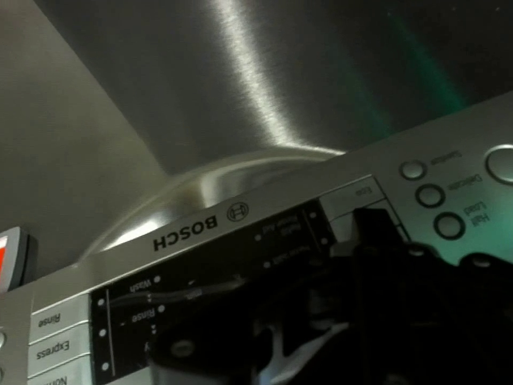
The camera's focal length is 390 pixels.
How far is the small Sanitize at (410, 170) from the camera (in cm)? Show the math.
Actual size ≈ 1.3 cm
Opposite edges: (400, 173), (426, 168)
Size in pixels = sqrt((426 - 400)^2 + (173 - 168)^2) = 26 px
Depth = focal length * actual size / size in pixels = 390 * 1.3 / 26 = 19.5 cm
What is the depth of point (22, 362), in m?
0.177
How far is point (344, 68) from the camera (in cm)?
28.4
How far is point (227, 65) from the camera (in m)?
0.326
